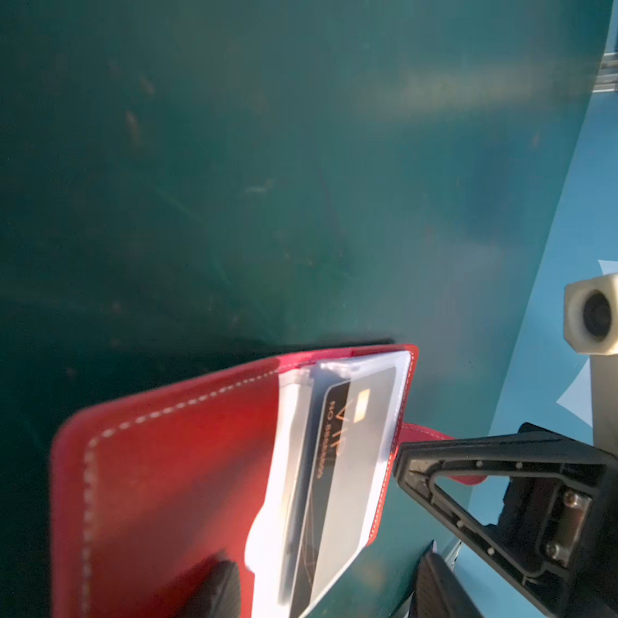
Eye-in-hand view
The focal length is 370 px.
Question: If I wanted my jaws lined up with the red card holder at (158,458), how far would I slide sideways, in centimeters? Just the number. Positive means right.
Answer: -3.3

